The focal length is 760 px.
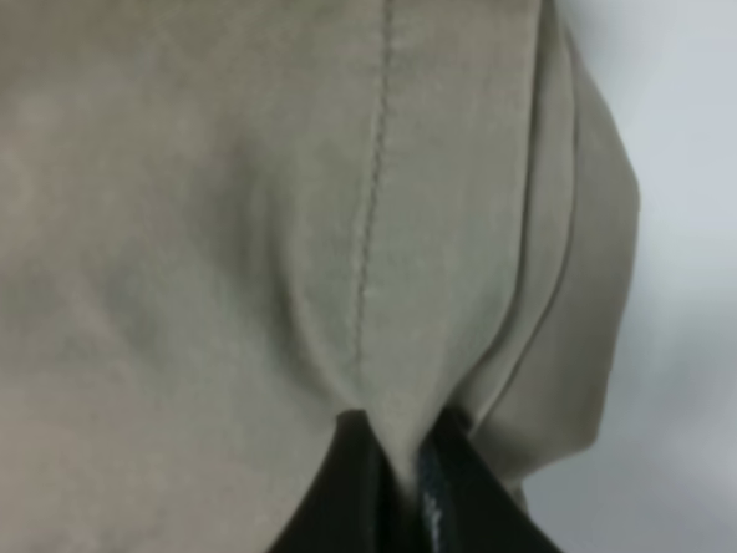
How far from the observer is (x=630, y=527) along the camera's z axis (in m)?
0.25

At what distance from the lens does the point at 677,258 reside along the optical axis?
0.747 feet

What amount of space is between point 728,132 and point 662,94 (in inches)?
0.96

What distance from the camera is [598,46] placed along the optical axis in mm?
208

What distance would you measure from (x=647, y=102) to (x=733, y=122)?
0.03m

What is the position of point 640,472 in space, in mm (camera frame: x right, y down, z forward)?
(87, 63, 245)

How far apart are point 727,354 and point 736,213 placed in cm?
4.5

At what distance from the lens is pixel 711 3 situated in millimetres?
209

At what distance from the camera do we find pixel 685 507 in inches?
9.91

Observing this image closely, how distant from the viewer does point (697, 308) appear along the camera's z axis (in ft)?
0.77

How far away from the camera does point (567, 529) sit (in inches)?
9.71

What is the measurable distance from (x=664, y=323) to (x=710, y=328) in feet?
0.05

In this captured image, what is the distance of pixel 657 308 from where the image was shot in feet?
0.76

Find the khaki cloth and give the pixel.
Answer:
[219, 197]

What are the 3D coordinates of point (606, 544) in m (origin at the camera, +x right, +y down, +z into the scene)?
(0.078, 0.088, 0.250)
